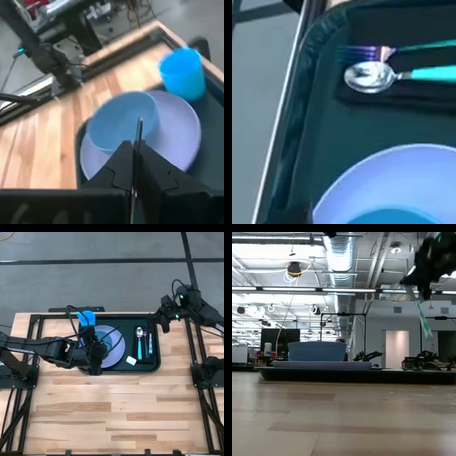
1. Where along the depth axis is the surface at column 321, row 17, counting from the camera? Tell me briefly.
In this image, the depth of the surface at column 321, row 17 is roughly 57.2 cm.
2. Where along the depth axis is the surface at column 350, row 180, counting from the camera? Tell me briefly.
In this image, the depth of the surface at column 350, row 180 is roughly 44.6 cm.
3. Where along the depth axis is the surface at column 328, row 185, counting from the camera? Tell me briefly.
In this image, the depth of the surface at column 328, row 185 is roughly 49.9 cm.
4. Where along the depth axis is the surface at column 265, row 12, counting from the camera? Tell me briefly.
In this image, the depth of the surface at column 265, row 12 is roughly 213.3 cm.
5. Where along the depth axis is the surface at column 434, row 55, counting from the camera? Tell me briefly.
In this image, the depth of the surface at column 434, row 55 is roughly 46.9 cm.
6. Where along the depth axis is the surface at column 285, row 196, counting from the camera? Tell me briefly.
In this image, the depth of the surface at column 285, row 196 is roughly 52.8 cm.
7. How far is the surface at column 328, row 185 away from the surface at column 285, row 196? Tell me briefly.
Straight-line distance, the surface at column 328, row 185 to the surface at column 285, row 196: 6.2 cm.
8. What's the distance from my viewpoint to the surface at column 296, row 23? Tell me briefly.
The surface at column 296, row 23 appears at a camera distance of 196.9 cm.
